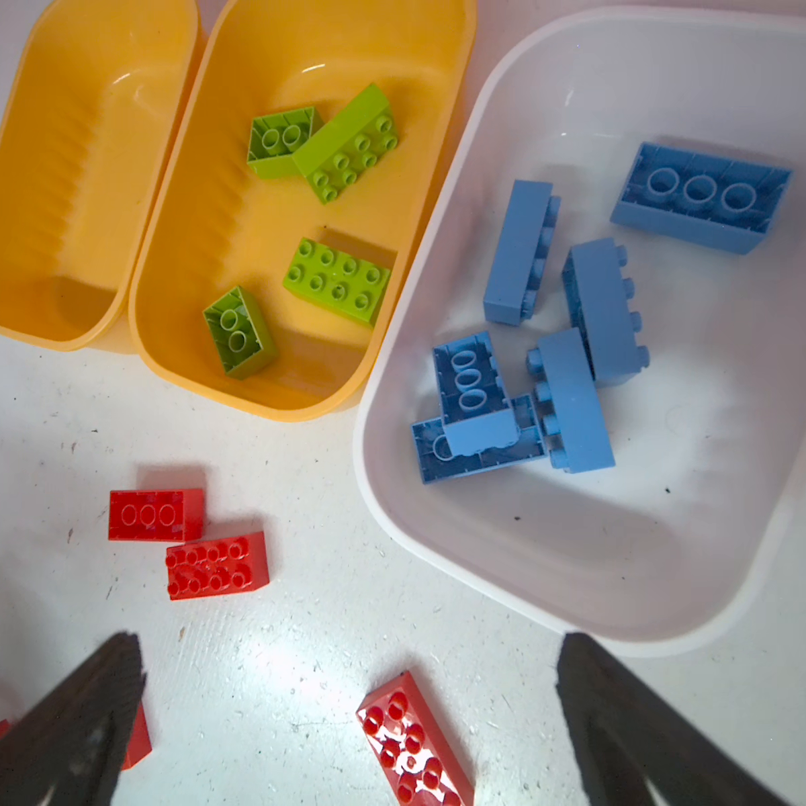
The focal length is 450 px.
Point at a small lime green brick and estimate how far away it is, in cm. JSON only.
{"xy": [241, 334], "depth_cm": 29.6}
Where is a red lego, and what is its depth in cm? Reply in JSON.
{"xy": [406, 740], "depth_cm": 23.2}
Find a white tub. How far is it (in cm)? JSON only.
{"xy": [635, 552], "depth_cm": 22.5}
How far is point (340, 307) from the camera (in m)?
0.275
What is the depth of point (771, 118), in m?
0.207
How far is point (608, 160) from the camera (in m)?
0.250
